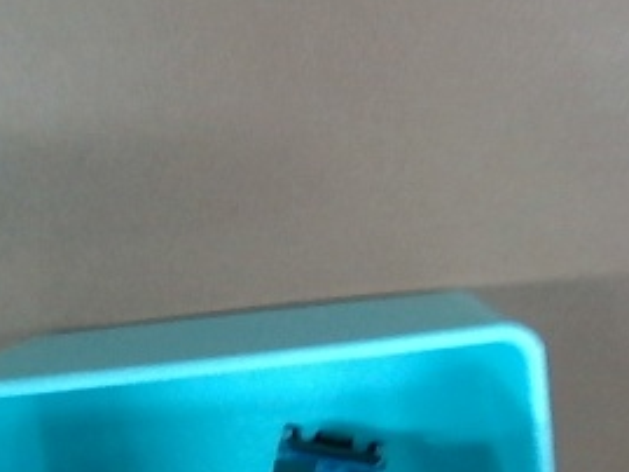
the depth at the cyan box at (199, 433)? No need to be exact. Write numbers in words. Answer: Twenty-six centimetres.
Please report the distance between the lens and the point at (211, 227). No need to be exact. Write numbers in words. Answer: Twenty-five centimetres.
What's the distance to the point at (503, 108) from the camera position? No need to be exact. Write numbers in words. Answer: Twenty-four centimetres.
how far away is the cyan box at (199, 433) from the point at (211, 227)
No need to be exact. Write numbers in words. Answer: Six centimetres.
Q: distance between the point at (12, 346) and the point at (358, 421)? No need to be exact. Write numbers in words. Answer: Ten centimetres.
If I drew a straight line from the point at (312, 466) to the point at (351, 227), how long would it be? No need to be exact. Write numbers in words. Answer: Six centimetres.
Tell me the distance between the camera and the point at (101, 445). No need to be exact. Write numbers in words. Answer: Twenty-seven centimetres.
